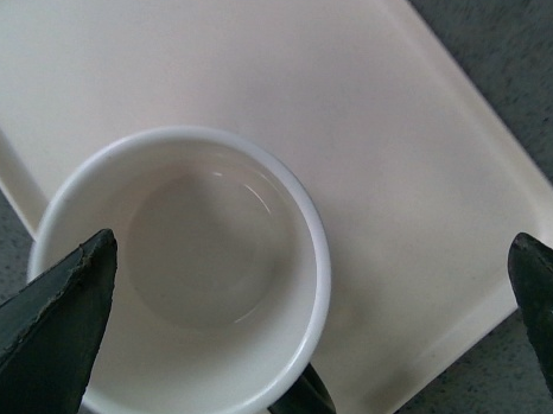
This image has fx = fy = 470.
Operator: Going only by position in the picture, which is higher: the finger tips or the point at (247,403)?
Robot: the finger tips
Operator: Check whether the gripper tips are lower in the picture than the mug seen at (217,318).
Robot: no
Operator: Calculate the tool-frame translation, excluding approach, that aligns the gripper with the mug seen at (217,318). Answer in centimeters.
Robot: left: 3.6 cm and down: 11.9 cm
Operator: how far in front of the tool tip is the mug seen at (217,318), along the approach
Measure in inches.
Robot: 3.1 in
